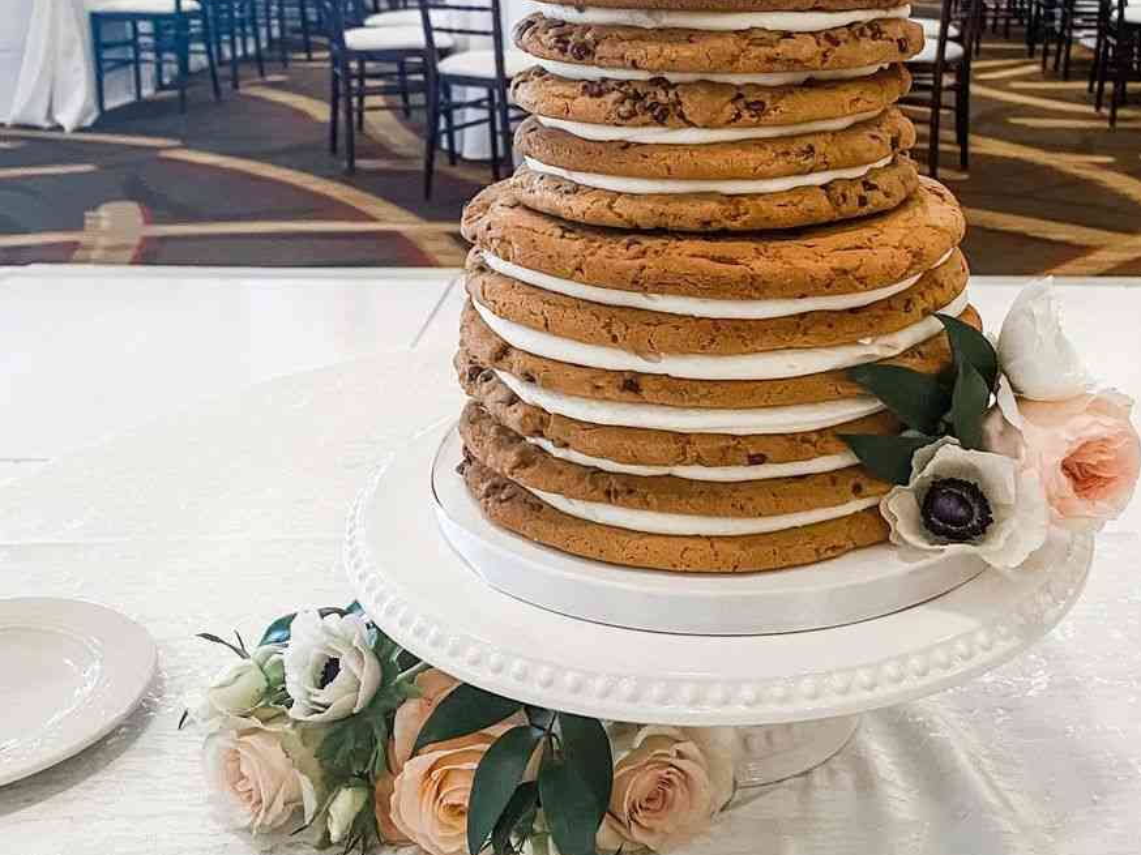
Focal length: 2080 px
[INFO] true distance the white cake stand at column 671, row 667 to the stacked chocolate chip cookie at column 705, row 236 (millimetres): 202
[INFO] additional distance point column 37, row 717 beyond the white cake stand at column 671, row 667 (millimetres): 139
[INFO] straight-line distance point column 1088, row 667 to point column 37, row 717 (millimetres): 560
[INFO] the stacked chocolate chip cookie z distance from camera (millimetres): 990
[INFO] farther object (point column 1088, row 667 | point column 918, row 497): point column 1088, row 667
